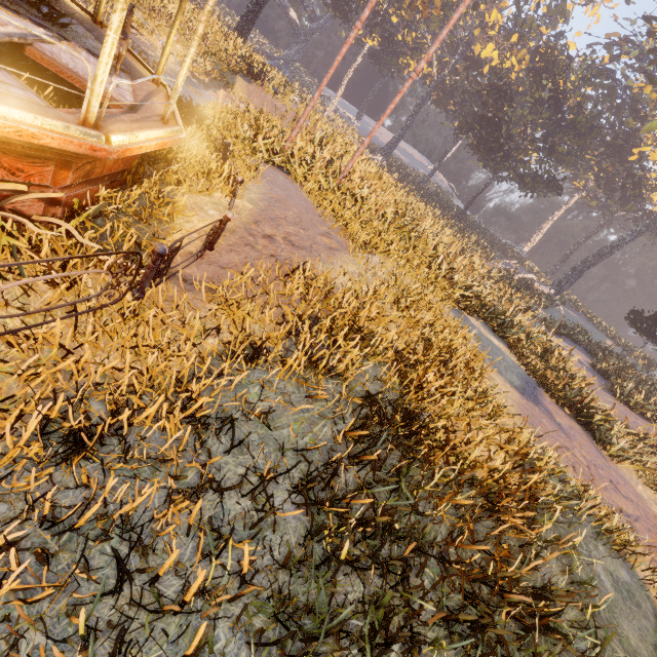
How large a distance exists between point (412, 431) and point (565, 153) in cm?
4012

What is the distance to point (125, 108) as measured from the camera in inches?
194

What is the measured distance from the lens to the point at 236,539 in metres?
2.73

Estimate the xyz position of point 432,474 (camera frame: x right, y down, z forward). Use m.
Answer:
(1.21, 1.70, 3.82)

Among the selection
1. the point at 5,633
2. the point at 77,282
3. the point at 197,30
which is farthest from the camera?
the point at 197,30

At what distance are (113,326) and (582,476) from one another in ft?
27.4

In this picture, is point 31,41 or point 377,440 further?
point 31,41

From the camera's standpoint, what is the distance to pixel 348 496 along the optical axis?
304 cm

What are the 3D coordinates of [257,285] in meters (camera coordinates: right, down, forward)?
(-1.20, -0.72, 5.52)

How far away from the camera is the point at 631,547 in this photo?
5.05 metres

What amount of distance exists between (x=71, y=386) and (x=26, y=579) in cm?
159

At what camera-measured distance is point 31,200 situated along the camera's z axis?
3855 millimetres

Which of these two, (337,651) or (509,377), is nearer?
(337,651)

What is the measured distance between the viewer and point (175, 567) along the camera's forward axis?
2398 mm

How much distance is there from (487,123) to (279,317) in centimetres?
3785

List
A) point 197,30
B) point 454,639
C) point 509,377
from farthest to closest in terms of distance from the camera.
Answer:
point 509,377
point 197,30
point 454,639

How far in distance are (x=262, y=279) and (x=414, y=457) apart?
352 cm

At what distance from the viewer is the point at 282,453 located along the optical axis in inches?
129

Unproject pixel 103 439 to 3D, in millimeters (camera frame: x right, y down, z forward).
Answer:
(-1941, 960, 2830)

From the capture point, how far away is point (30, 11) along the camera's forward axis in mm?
5020

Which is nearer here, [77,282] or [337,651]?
[337,651]

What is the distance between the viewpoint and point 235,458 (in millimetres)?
3234

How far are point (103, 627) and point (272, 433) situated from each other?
1847 millimetres
